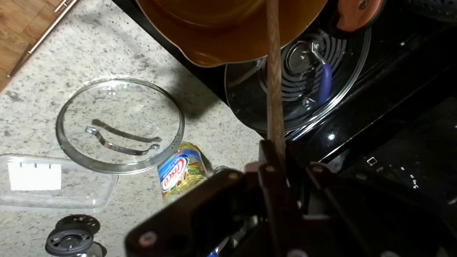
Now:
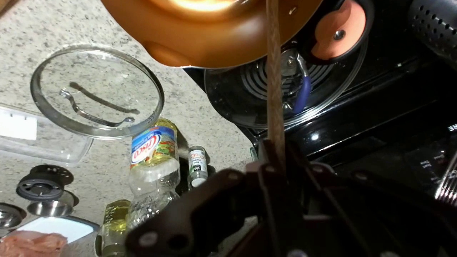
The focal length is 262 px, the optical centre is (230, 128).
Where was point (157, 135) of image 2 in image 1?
[184, 158]
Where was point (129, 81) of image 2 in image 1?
[149, 109]
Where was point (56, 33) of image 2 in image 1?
[77, 71]
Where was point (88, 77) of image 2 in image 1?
[110, 111]
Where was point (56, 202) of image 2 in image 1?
[85, 255]
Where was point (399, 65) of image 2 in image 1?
[402, 43]
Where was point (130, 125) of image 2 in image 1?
[153, 154]
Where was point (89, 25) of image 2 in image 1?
[108, 58]
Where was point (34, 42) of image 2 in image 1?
[56, 84]
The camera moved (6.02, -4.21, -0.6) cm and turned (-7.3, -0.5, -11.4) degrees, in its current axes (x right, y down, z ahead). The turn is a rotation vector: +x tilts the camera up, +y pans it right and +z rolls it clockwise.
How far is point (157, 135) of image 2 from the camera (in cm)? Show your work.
Match in image 1: (184, 158)
Lens distortion: small
Without the rotation = (184, 158) rotated by (7.3, 0.5, 11.4) degrees = (185, 115)
Shift in x = 185 - 157 = 28 px
Pixels from centre = 185 - 230 = -45 px
Depth = (focal length · move right - pixels from centre · move ahead) / shift = (262 · 6.02 - (-45) · (-0.6)) / 28 = (1577.24 - 27) / 28 = 1550.24 / 28 = 55.4 cm
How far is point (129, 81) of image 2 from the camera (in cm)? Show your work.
Match in image 1: (149, 109)
Lens distortion: small
Without the rotation = (149, 109) rotated by (7.3, 0.5, 11.4) degrees = (159, 59)
Shift in x = 159 - 129 = 30 px
Pixels from centre = 159 - 230 = -71 px
Depth = (focal length · move right - pixels from centre · move ahead) / shift = (262 · 6.02 - (-71) · (-0.6)) / 30 = (1577.24 - 42.6) / 30 = 1534.64 / 30 = 51.2 cm
